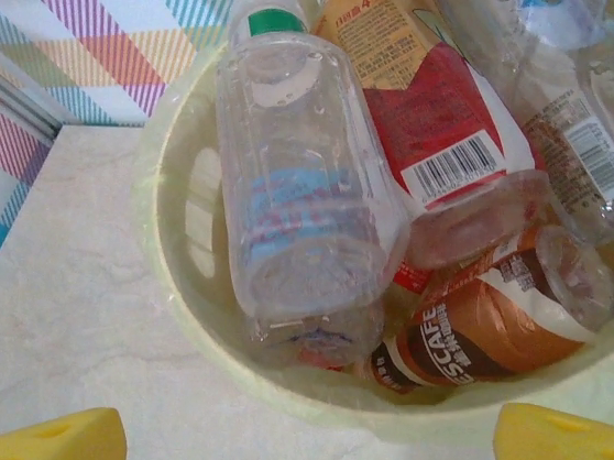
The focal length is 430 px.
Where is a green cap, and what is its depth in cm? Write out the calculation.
Position in the image: (275, 21)
Opposite edges: (248, 23), (300, 19)
Span in the image = √((300 − 248)² + (23 − 19)²) = 52 px
Physical span ≈ 2.4 cm
Depth = focal length × physical span / span in the image = 430 × 2.4 / 52 = 19.8 cm
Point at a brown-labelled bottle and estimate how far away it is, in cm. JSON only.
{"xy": [482, 325], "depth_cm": 19.7}
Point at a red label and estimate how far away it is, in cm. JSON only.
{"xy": [449, 121], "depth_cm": 17.0}
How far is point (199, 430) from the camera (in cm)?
49.6
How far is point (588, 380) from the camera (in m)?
0.141
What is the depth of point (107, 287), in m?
0.616
